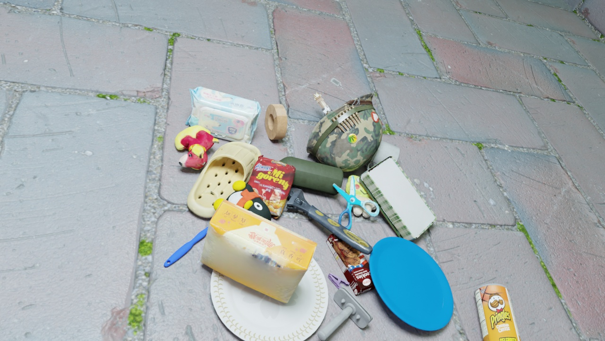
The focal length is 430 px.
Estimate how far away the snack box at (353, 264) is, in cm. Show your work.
Edges: (332, 234), (363, 293)
Physical span ≈ 14.9 cm
Apparent span = √((363 - 332)² + (293 - 234)²) = 67 px
Depth = focal length · physical span / apparent span = 430 · 14.9 / 67 = 95.6 cm
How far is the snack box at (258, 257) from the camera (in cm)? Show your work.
Edges: (207, 228), (304, 274)
Physical span ≈ 20.4 cm
Apparent span = √((304 - 207)² + (274 - 228)²) = 107 px
Depth = focal length · physical span / apparent span = 430 · 20.4 / 107 = 82.0 cm
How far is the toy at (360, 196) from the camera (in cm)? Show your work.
Edges: (353, 174), (367, 218)
Physical span ≈ 11.6 cm
Apparent span = √((367 - 353)² + (218 - 174)²) = 46 px
Depth = focal length · physical span / apparent span = 430 · 11.6 / 46 = 108.4 cm
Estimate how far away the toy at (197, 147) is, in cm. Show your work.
Edges: (197, 125), (197, 170)
Physical span ≈ 10.7 cm
Apparent span = 170 - 125 = 45 px
Depth = focal length · physical span / apparent span = 430 · 10.7 / 45 = 102.2 cm
